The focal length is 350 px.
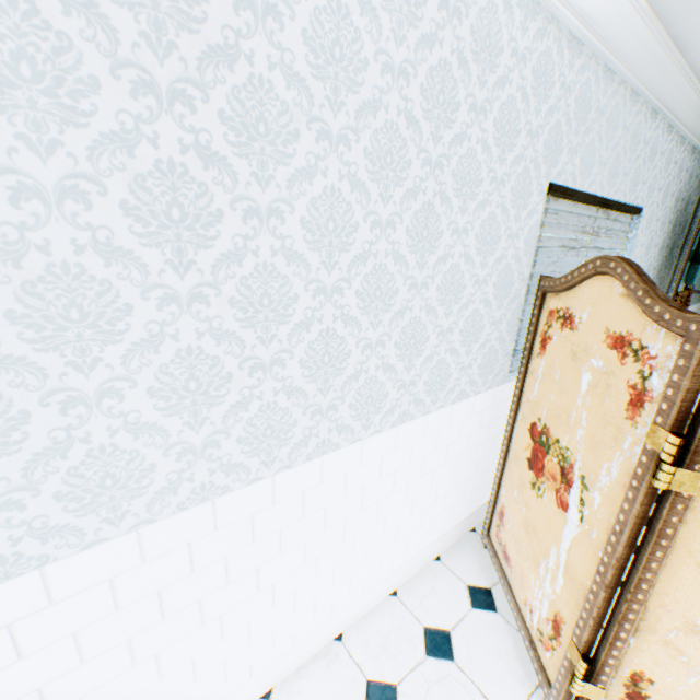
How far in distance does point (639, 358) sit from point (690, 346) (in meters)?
0.21

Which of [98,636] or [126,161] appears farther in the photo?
[98,636]

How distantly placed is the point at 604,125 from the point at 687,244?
7.79 ft

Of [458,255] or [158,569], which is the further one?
[458,255]

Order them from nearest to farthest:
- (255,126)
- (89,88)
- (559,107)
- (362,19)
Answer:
(89,88)
(255,126)
(362,19)
(559,107)

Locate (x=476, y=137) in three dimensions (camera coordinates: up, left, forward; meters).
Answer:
(0.88, -0.52, 1.44)

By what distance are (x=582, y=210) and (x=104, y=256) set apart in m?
2.68

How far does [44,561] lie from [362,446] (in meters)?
1.08

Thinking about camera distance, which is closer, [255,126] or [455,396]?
[255,126]

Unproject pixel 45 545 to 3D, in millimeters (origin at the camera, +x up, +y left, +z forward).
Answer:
(-498, 776, 892)

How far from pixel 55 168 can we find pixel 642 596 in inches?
82.7

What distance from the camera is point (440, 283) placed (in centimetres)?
157

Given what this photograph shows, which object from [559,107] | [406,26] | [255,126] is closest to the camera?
[255,126]

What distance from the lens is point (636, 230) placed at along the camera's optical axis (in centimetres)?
301

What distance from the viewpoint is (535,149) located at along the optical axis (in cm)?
173

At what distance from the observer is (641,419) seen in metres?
1.21

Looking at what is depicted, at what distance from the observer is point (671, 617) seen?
1230 mm

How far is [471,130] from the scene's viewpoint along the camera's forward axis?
1.42 metres

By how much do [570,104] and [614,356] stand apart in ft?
4.49

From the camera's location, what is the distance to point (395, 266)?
1.37 metres

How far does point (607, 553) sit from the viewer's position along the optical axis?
1.30m

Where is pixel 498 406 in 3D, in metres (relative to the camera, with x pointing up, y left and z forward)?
(-0.37, -0.98, 2.31)

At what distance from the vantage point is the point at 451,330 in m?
1.73
